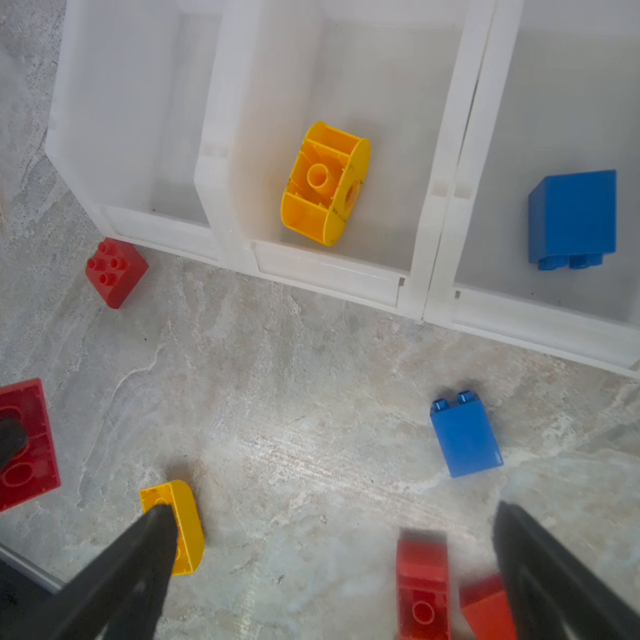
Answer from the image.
Looking at a transparency of this image from its reverse side, is the blue block at pixel 463,430 to the left or right? left
Which image half, left or right, should the arm drop a lid in so it is on the other side from the blue block at pixel 463,430? left
If the gripper were directly over the blue lego at pixel 573,207 but should be over the yellow lego at pixel 332,165, which way should it shift to correct the error, right or left? left
If the camera pans steadily, which direction, right or left, makes the blue lego at pixel 573,207 drop out of view soonest? left
